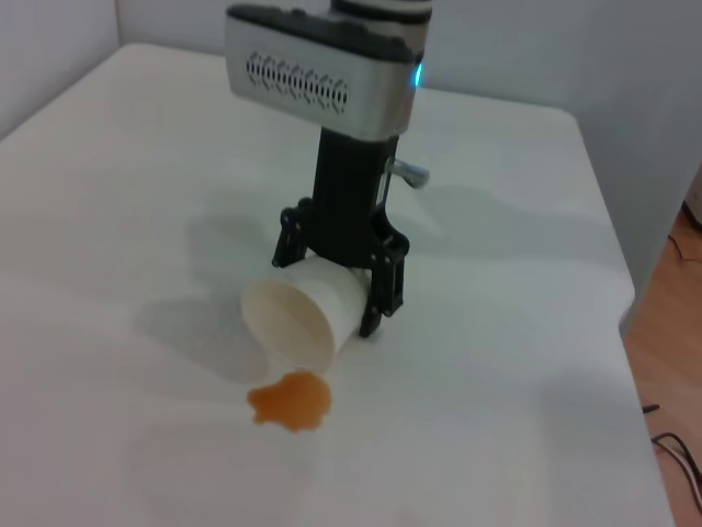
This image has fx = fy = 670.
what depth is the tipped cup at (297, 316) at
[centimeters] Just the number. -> 44.6
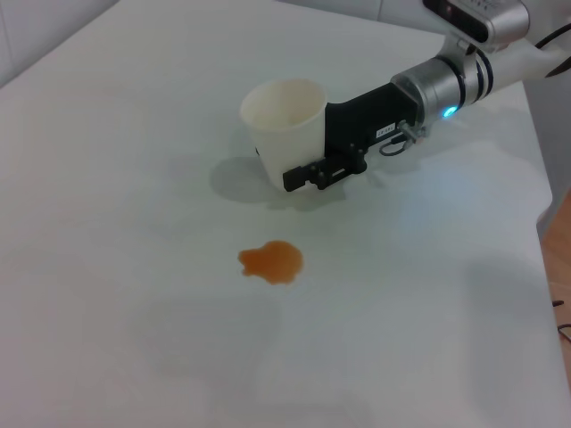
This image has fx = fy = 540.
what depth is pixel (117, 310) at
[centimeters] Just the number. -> 39.2
